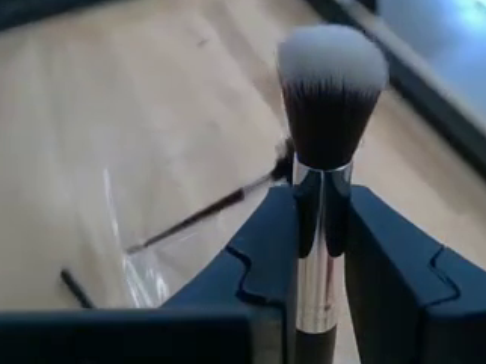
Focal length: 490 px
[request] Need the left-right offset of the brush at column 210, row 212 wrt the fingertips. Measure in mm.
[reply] Left by 55 mm
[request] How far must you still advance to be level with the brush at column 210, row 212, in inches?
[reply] 7.2 in
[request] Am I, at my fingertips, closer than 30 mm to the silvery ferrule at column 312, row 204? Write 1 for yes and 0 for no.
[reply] 1
